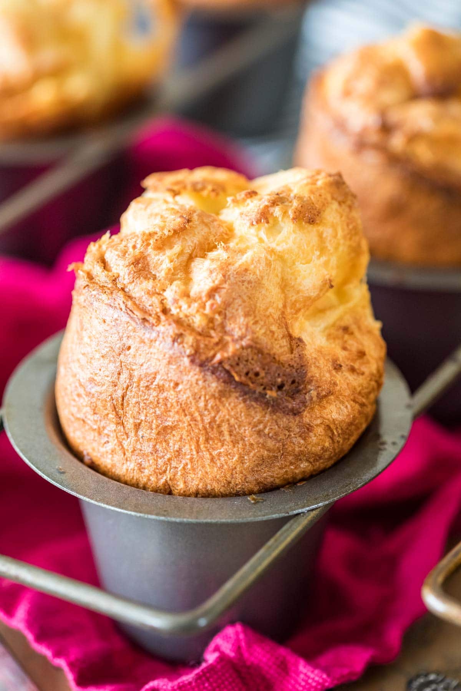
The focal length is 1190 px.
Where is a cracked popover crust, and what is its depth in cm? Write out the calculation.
Location: (222, 336)
Edges: (111, 476), (340, 178)
Size in the image = √((340 - 111)² + (476 - 178)²) = 376 px
Actual size ≈ 8.6 cm
Depth = focal length × actual size / size in the image = 1190 × 8.6 / 376 = 27.2 cm
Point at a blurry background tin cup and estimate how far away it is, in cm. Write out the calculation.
Location: (253, 82)
Edges: (237, 134), (250, 9)
Size in the image = √((250 - 237)² + (134 - 9)²) = 126 px
Actual size ≈ 5.9 cm
Depth = focal length × actual size / size in the image = 1190 × 5.9 / 126 = 55.7 cm
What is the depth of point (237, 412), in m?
0.270
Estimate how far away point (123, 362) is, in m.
0.272
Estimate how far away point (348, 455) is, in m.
0.282
